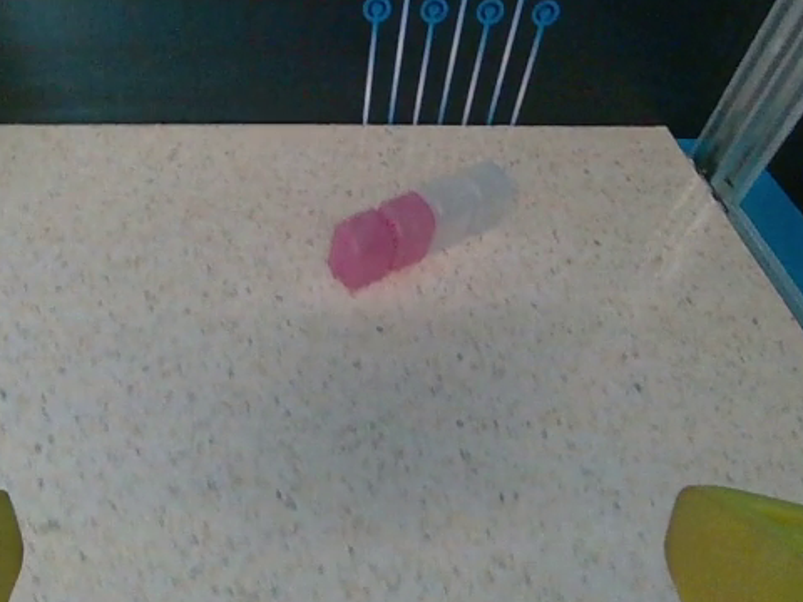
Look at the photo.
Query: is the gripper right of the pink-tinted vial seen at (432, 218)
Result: No.
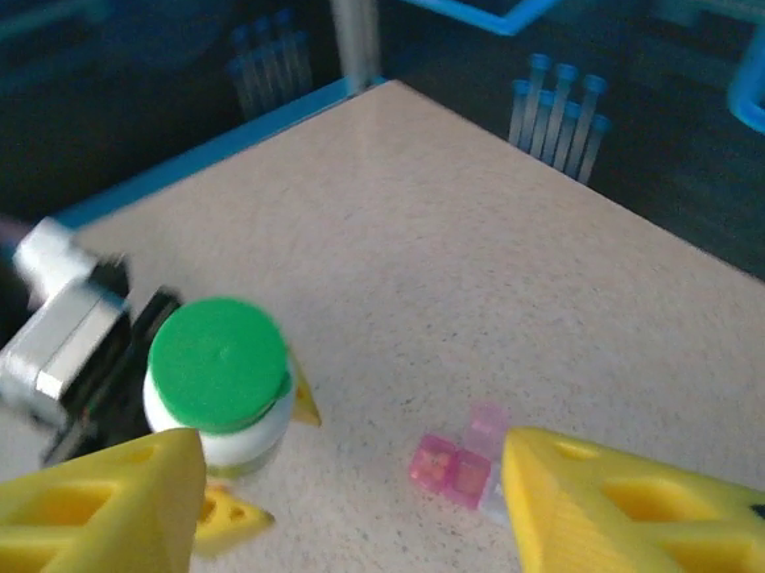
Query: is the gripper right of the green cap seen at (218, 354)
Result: Yes.
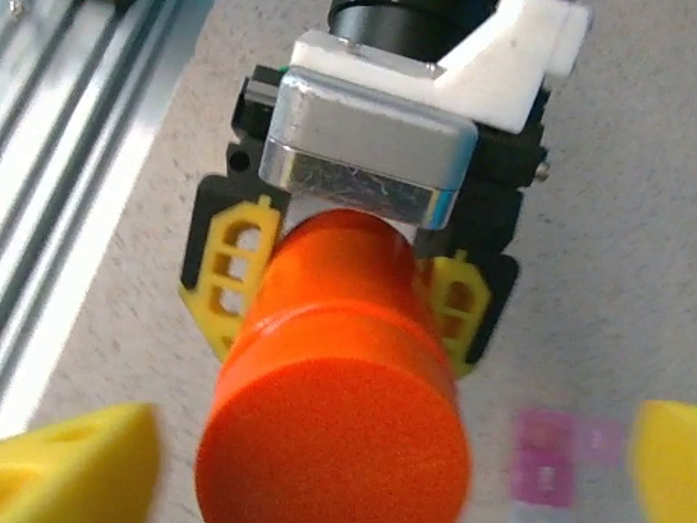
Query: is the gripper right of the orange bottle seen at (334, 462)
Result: Yes.
